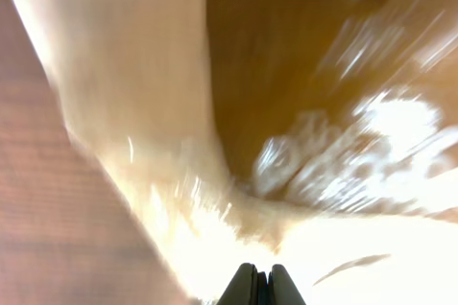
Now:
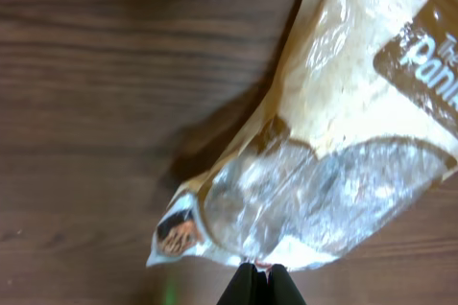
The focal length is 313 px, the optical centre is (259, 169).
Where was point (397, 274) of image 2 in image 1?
out of view
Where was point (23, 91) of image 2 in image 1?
out of view
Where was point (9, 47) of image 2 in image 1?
out of view
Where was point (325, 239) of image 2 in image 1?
out of view
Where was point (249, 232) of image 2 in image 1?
out of view
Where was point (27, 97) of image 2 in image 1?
out of view
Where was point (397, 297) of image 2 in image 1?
out of view
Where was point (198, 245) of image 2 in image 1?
out of view
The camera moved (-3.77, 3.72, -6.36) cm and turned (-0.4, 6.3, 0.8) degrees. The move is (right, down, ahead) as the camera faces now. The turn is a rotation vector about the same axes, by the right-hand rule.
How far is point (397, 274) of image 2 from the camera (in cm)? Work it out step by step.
Match in image 1: out of view, so can't triangulate
Estimated depth ≈ 30.1 cm
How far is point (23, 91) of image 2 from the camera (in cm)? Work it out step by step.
Match in image 1: out of view, so can't triangulate
Estimated depth ≈ 15.1 cm
